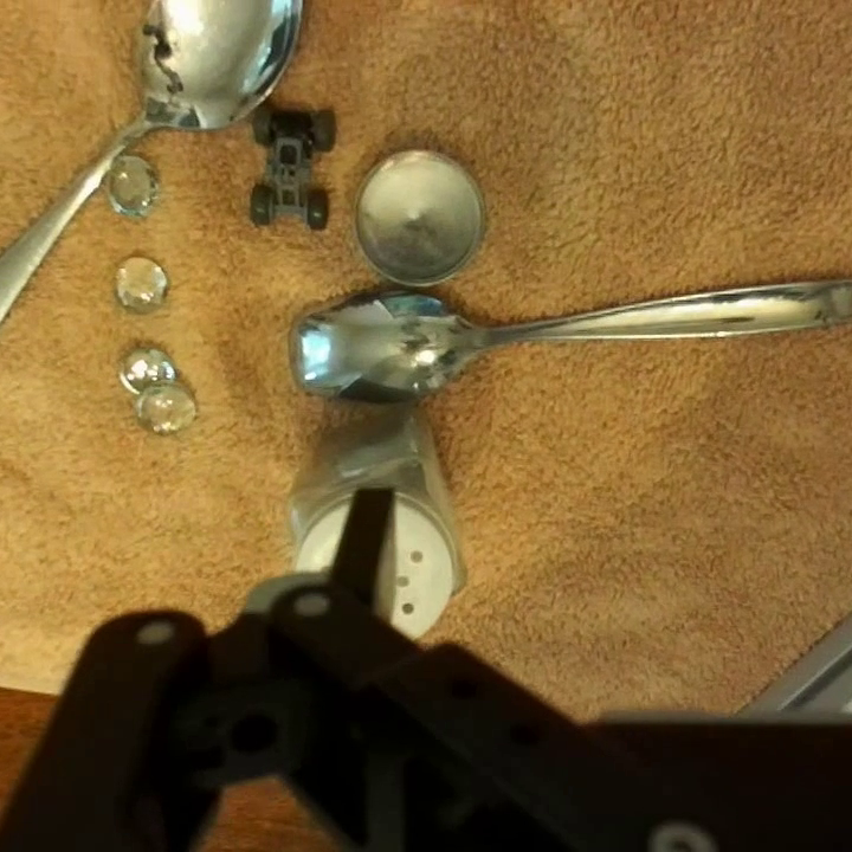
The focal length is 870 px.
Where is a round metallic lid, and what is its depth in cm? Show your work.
Location: (420, 208)
Endpoints: (419, 150), (419, 285)
Size in pixels = 285 - 150 = 135 px
Actual size ~ 4.4 cm
Distance = focal length * actual size / size in pixels = 870 * 4.4 / 135 = 28.4 cm
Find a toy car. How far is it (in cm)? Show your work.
Location: (298, 134)
Endpoints: (288, 214), (295, 111)
Size in pixels = sqrt((295 - 288)**2 + (214 - 111)**2) = 103 px
Actual size ~ 3.2 cm
Distance = focal length * actual size / size in pixels = 870 * 3.2 / 103 = 27.0 cm
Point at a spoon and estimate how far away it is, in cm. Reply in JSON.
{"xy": [214, 45], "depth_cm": 25.7}
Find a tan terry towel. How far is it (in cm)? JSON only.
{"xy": [698, 140], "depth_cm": 29.9}
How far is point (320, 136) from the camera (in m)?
0.281
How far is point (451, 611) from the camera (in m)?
0.327
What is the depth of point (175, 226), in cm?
28.7
